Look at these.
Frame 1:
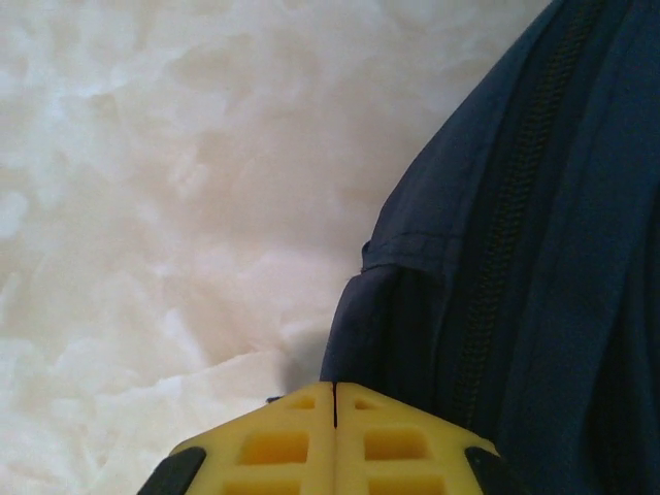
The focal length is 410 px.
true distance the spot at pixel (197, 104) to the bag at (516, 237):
4.9 inches
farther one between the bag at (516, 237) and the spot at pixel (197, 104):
The spot at pixel (197, 104)
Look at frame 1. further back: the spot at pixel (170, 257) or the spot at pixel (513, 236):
The spot at pixel (170, 257)
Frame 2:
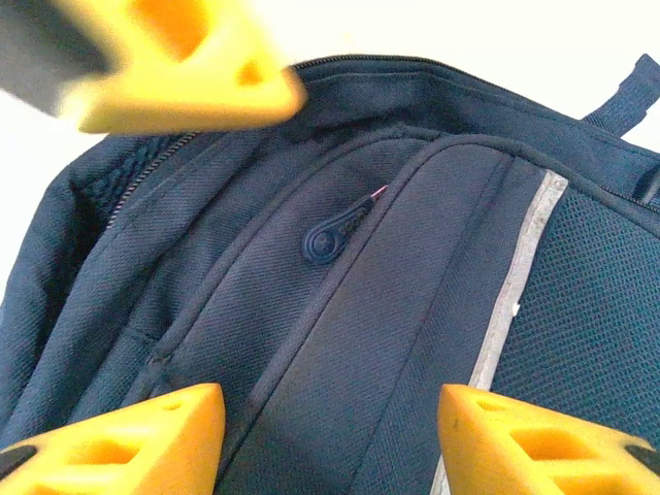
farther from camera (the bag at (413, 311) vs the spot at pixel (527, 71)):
The spot at pixel (527, 71)
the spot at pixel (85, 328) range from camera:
4.5 inches
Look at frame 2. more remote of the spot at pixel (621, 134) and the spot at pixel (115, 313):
The spot at pixel (621, 134)
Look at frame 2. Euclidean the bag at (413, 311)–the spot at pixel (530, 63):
8.5 inches
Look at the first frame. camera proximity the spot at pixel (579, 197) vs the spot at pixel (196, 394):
The spot at pixel (579, 197)
